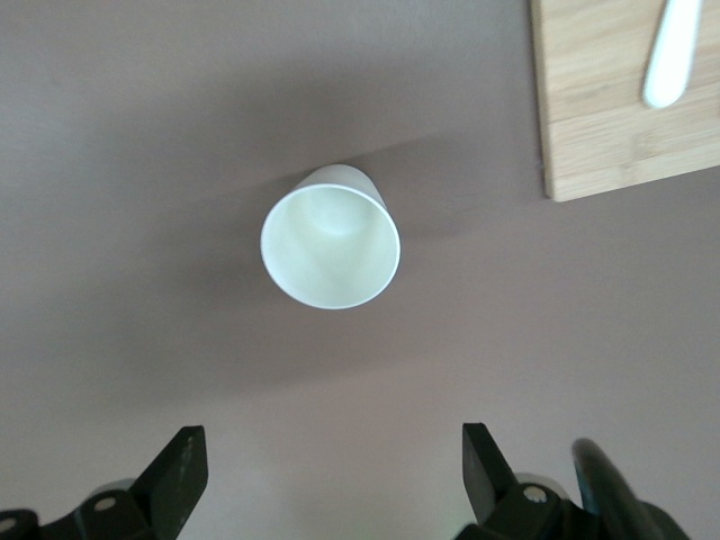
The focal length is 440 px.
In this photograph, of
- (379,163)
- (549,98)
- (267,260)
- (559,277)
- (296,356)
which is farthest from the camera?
(296,356)

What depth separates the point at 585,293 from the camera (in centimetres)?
34.3

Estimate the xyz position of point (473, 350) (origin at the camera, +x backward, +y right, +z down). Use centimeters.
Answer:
(-37.0, 9.4, 6.7)

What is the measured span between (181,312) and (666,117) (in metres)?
0.371

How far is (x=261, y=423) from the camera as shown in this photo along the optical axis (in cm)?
40.9

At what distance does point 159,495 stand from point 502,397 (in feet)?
1.105

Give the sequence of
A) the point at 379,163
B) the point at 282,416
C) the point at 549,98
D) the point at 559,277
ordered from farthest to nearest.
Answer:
the point at 282,416 → the point at 559,277 → the point at 379,163 → the point at 549,98

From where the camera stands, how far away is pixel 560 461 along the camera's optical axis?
434 mm

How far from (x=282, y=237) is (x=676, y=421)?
0.407 m

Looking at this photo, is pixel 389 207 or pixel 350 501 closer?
pixel 389 207

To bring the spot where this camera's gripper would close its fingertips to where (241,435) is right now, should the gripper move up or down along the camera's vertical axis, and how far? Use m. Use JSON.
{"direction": "down", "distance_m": 0.098}

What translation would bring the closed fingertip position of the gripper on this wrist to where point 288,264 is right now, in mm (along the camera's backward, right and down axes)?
(-101, -34, -64)

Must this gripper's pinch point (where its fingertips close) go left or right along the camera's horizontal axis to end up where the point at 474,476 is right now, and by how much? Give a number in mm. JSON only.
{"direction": "right", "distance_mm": 45}

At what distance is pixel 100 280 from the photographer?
33.9 cm

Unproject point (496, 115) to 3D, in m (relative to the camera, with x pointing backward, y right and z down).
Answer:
(-0.282, 0.087, -0.102)

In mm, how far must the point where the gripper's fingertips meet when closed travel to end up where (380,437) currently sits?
274

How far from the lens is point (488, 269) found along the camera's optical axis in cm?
33.5

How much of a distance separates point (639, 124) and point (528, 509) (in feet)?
0.867

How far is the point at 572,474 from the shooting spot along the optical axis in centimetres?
44.3

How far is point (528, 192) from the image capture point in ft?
1.004

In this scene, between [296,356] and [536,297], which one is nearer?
[536,297]

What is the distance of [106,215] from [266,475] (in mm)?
294

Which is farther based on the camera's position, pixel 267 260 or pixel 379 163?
pixel 379 163

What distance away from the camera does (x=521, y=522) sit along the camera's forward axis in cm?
9.4

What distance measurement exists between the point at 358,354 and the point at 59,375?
0.876 feet

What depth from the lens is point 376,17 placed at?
10.11 inches

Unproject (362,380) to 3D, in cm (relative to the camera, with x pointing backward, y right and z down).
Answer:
(-38.5, 0.0, 9.6)
